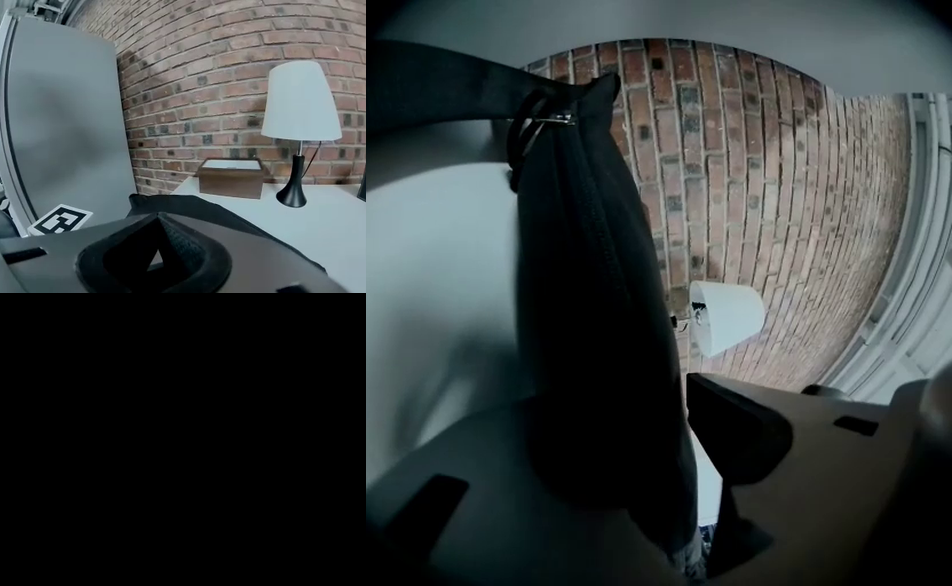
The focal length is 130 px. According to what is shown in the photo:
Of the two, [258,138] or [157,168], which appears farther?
[157,168]

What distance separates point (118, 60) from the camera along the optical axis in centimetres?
63.1

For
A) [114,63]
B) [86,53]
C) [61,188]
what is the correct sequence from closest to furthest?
1. [61,188]
2. [86,53]
3. [114,63]

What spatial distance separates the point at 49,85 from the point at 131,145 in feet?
1.72

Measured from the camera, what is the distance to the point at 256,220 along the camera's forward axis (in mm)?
285

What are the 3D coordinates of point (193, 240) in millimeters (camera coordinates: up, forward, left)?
(-54, 64, -8)

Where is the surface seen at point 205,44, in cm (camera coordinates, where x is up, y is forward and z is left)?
(41.3, 44.4, -10.5)

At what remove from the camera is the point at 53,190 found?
28.6 centimetres

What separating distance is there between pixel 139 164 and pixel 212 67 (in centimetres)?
62.5

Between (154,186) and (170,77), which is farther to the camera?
(154,186)

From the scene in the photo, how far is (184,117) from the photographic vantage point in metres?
0.55

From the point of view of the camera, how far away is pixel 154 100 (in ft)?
1.95

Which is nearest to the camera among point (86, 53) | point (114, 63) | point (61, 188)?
point (61, 188)

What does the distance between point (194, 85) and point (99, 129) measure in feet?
1.48

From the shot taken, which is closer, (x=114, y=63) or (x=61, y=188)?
(x=61, y=188)

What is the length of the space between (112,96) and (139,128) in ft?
0.73

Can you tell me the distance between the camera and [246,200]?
0.37 m

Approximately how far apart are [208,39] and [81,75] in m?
0.54

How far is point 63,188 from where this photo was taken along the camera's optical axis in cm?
32.1

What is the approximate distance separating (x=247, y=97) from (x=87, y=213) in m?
0.54

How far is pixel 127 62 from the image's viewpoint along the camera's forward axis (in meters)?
0.61

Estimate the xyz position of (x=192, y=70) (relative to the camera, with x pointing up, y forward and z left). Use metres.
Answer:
(0.315, 0.489, -0.048)

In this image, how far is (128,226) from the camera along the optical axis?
74 mm
